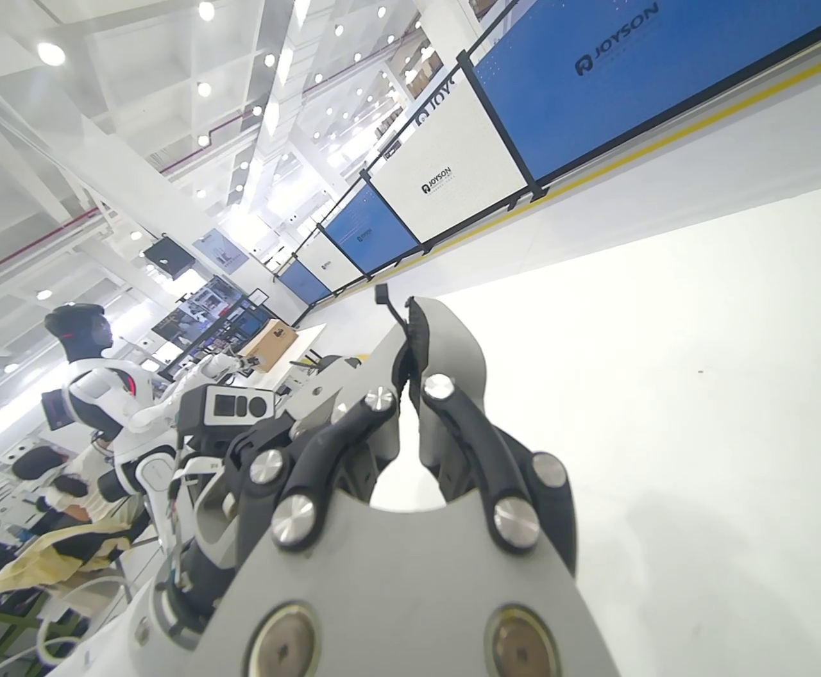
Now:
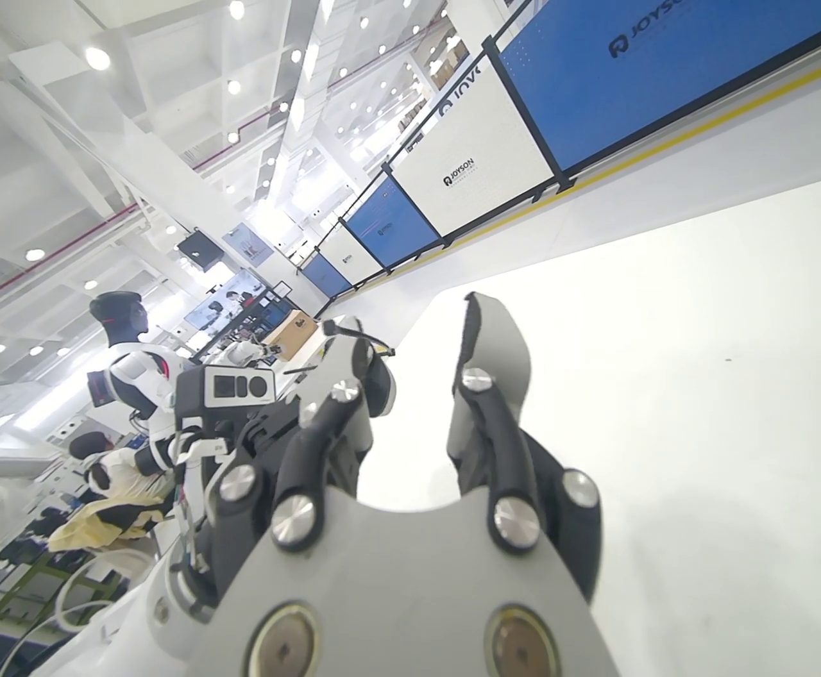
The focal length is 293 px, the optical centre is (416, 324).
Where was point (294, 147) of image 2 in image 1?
[268, 151]
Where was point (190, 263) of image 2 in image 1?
[158, 271]
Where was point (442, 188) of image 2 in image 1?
[421, 196]
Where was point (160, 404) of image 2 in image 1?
[127, 424]
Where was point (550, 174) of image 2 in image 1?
[524, 183]
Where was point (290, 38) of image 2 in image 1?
[263, 42]
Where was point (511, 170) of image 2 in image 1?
[487, 178]
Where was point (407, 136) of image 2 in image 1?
[385, 144]
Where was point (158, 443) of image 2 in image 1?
[124, 466]
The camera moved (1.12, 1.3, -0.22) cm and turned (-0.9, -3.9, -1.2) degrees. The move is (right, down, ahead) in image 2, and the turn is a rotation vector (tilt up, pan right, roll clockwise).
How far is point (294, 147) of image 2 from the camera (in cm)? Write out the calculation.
Match in image 1: (268, 151)
Lens distortion: small
With the camera's turn undone = (268, 151) rotated by (0.9, 3.9, 1.2) degrees = (295, 147)
Parallax in x = 295 − 294 = 1 px, too small to triangulate
Depth ≈ 542.1 cm
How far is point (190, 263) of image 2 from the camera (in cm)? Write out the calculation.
Match in image 1: (158, 271)
Lens distortion: too large to triangulate
Depth ≈ 516.2 cm
